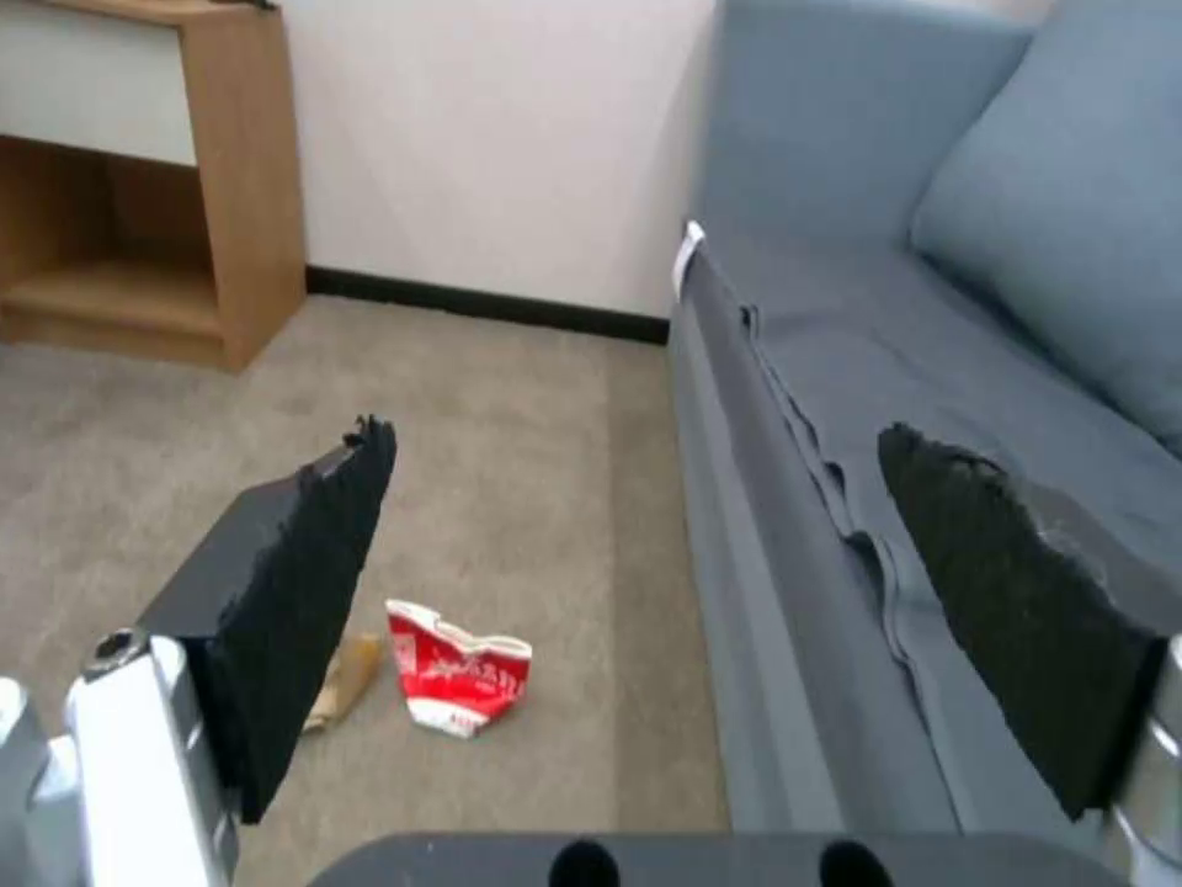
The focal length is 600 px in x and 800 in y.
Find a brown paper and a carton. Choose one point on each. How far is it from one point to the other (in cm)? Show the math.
Brown paper: at (345, 676), depth ≈ 65.7 cm
Carton: at (456, 667), depth ≈ 66.8 cm
Offset in the image plane ≈ 11.9 cm
Depth offset = 66.8 - 65.7 = 1.1 cm
Straight-line distance = sqrt(offset in the image plane^2 + depth offset^2) = sqrt(11.9^2 + 1.1^2) = 12.0 cm
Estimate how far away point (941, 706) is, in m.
0.34
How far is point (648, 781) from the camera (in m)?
0.65
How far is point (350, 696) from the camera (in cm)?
65.8
